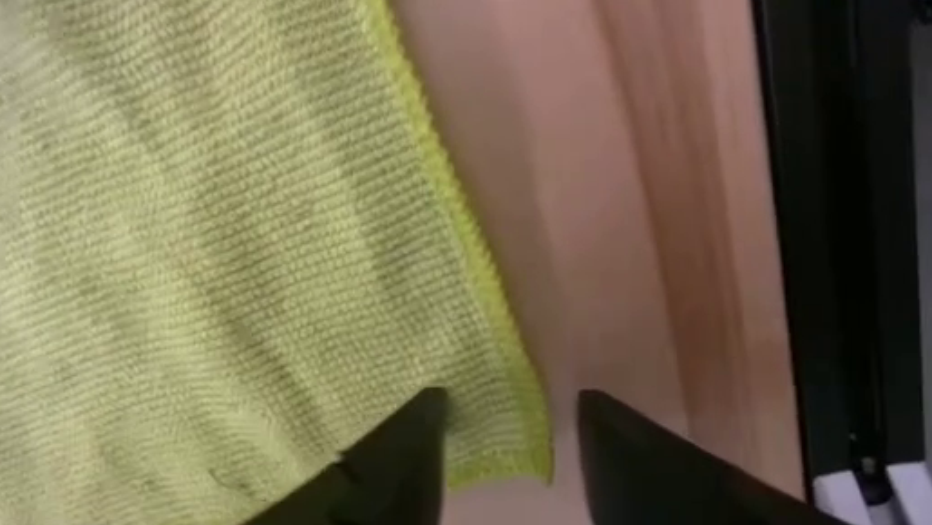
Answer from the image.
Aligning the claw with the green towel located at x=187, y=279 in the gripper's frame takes 2.5 inches left and 0.9 inches up.
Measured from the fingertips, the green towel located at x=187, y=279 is 2.7 inches away.
